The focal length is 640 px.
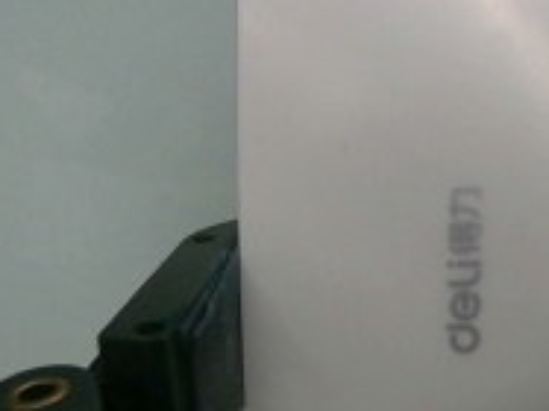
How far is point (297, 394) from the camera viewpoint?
90mm

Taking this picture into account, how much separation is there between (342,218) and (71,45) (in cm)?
13.3

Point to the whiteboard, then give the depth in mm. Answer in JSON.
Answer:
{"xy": [30, 189], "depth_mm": 200}

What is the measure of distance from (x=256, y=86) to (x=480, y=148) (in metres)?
0.032

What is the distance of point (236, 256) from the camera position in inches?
3.64

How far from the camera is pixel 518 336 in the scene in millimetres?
84

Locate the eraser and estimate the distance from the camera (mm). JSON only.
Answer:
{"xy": [456, 248], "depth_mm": 85}

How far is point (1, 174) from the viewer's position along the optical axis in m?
0.205

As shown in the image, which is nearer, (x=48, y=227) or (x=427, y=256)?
(x=427, y=256)

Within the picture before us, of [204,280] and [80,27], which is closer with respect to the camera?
[204,280]

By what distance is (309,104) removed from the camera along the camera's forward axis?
8.9 cm

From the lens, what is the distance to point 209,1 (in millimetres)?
178

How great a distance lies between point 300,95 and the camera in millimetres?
89

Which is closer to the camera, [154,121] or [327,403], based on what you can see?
[327,403]

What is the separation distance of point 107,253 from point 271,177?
0.111 meters

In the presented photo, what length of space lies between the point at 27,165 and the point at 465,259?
15.1 centimetres

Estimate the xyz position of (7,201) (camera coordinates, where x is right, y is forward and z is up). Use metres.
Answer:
(-0.076, 0.204, 0.001)

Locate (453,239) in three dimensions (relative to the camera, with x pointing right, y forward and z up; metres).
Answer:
(0.025, 0.085, -0.005)

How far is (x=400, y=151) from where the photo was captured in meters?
0.087
